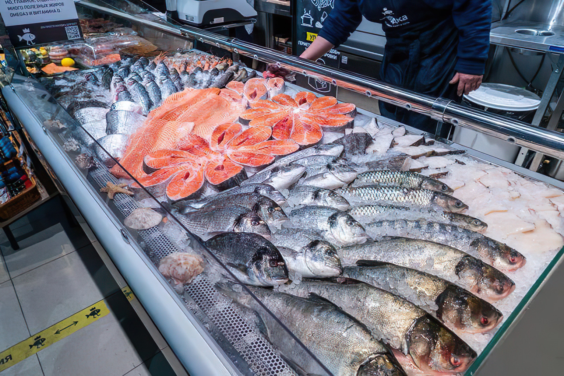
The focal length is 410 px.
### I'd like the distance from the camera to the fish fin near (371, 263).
42.2 inches

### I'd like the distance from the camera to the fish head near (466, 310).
36.3 inches

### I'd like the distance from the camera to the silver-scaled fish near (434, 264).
41.8 inches

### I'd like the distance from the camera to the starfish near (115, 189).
49.6 inches

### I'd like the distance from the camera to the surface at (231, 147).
65.7 inches

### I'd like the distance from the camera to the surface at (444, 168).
58.3 inches

